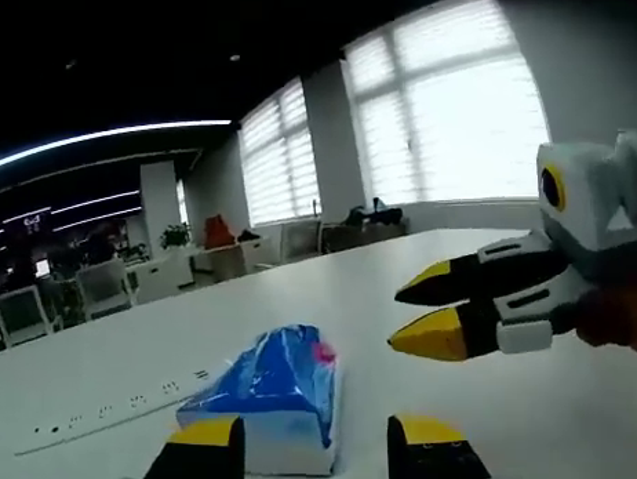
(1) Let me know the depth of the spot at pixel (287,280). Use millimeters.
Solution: 800 mm
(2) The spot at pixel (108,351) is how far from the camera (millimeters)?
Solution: 389 mm
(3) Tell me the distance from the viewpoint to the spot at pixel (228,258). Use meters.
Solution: 2.998 m
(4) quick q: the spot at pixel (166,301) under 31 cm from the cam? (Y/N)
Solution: N
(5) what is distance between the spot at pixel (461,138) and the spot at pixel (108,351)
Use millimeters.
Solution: 2313 mm
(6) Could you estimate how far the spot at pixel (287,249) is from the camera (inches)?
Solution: 104.5 in
